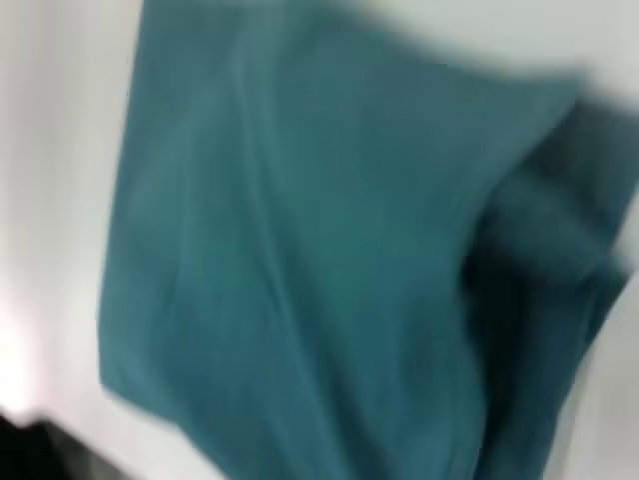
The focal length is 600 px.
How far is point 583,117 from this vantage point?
0.709 ft

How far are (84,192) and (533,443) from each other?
0.333 m

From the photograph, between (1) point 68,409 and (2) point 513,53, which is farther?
(1) point 68,409

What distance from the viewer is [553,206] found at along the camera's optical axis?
217mm

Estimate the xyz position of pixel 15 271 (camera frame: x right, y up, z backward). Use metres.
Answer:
(-0.247, -0.022, -0.487)

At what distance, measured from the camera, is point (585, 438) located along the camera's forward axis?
0.221 metres

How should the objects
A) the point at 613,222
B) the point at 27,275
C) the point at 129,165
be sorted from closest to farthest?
the point at 613,222 → the point at 129,165 → the point at 27,275

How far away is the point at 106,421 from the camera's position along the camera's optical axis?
0.408 meters

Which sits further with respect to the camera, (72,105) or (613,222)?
(72,105)

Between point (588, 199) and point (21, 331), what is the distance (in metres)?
0.436

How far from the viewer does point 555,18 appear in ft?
0.732

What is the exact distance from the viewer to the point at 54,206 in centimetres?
44.9

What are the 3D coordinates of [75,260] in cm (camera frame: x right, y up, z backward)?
(-17.7, -1.2, -43.2)

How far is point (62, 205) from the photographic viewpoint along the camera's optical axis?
1.449 ft

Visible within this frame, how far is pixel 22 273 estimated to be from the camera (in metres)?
0.480

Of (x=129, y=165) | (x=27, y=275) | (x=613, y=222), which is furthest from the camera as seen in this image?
(x=27, y=275)

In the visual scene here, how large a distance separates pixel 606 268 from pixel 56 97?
0.389 meters

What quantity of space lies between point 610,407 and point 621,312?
0.034 meters

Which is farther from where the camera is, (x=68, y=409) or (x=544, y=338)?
(x=68, y=409)

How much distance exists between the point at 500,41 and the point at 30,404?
17.03 inches

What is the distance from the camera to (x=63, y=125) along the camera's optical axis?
437 mm

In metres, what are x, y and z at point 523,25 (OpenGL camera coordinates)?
(0.075, 0.082, -0.231)

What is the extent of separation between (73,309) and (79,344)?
25 mm
